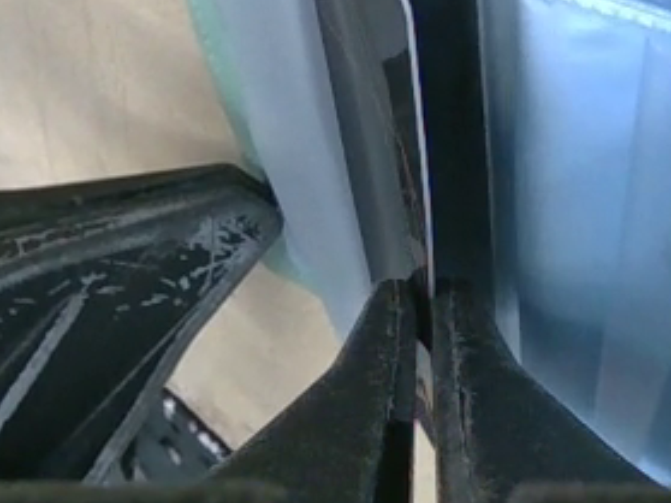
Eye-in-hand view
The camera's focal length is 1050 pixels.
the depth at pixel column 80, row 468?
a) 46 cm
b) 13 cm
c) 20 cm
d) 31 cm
c)
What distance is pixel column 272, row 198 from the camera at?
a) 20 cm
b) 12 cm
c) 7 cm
a)
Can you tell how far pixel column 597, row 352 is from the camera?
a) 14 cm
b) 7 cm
a)
